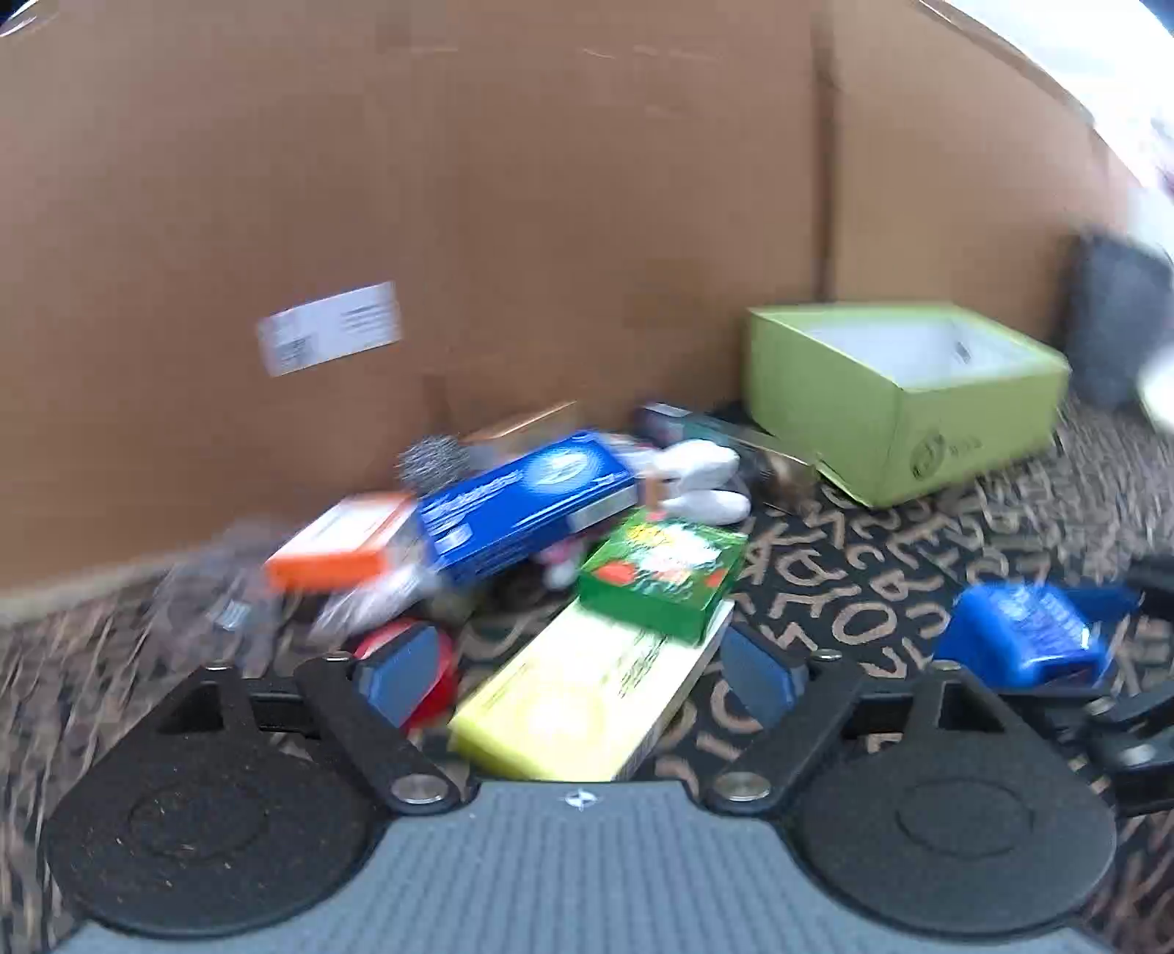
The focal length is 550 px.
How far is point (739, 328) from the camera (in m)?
0.412
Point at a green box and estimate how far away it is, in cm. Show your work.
Position in the image: (662, 574)
Endpoints: (597, 550), (726, 593)
Apparent span = sqrt((726 - 597)**2 + (593 - 550)**2) = 136 px
Actual span ~ 6.1 cm
Distance from the camera = focal length * actual span / apparent span = 550 * 6.1 / 136 = 24.7 cm
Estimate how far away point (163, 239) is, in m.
0.233
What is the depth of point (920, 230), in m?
0.411
